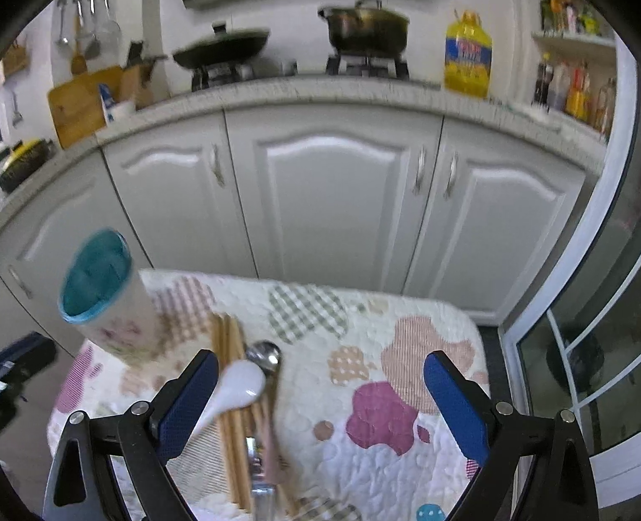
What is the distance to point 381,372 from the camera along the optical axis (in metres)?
0.26

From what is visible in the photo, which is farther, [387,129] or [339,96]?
[387,129]

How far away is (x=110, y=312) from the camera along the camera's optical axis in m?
0.20

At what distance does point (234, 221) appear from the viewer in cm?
65.6

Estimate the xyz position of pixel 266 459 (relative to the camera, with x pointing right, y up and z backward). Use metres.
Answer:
(-0.049, -0.181, -0.181)

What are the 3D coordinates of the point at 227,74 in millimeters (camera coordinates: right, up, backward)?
(-288, 594, -622)

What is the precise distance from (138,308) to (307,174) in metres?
0.42

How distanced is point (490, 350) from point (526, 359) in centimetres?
16.5

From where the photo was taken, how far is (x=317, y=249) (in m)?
0.68

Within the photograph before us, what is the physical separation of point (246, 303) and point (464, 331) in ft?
0.97

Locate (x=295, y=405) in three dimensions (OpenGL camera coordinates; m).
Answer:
(-0.025, -0.149, -0.236)

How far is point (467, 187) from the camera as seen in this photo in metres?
0.49

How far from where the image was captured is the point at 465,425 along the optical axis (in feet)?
0.21

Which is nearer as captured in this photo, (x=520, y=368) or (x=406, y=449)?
(x=406, y=449)

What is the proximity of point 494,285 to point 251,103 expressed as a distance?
812mm

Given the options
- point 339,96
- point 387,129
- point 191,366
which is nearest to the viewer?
point 191,366

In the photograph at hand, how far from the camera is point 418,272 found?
687mm

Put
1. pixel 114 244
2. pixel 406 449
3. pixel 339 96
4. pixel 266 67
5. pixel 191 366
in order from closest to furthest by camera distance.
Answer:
pixel 191 366 < pixel 406 449 < pixel 114 244 < pixel 339 96 < pixel 266 67

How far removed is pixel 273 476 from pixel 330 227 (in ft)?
1.77

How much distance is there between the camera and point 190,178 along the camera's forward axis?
22.59 inches

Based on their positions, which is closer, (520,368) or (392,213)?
(392,213)

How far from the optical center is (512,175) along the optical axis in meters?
0.44

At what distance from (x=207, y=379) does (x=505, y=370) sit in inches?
41.03
